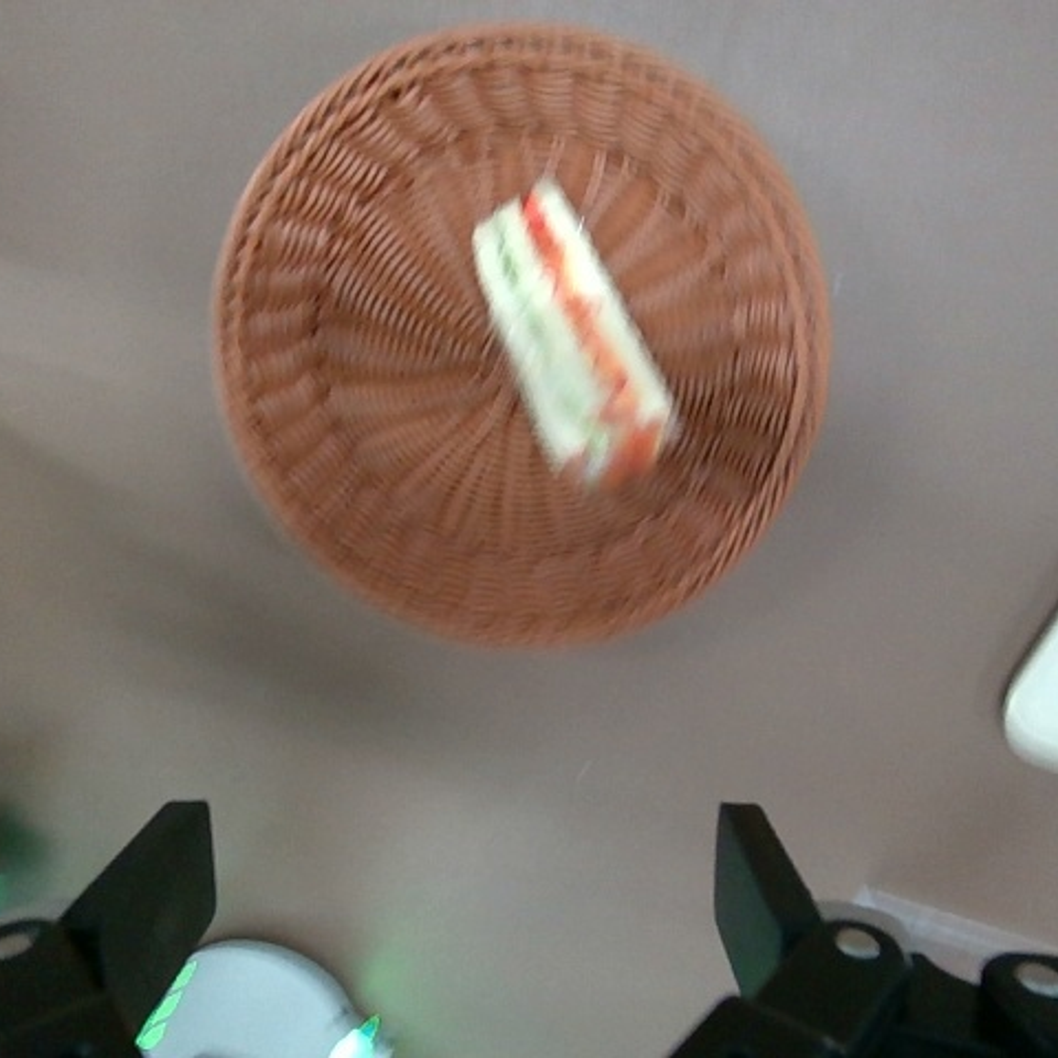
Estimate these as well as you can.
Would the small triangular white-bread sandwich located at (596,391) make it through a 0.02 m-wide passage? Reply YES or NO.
NO
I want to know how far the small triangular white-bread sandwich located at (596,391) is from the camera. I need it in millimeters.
339
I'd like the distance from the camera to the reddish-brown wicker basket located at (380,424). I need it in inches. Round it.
18
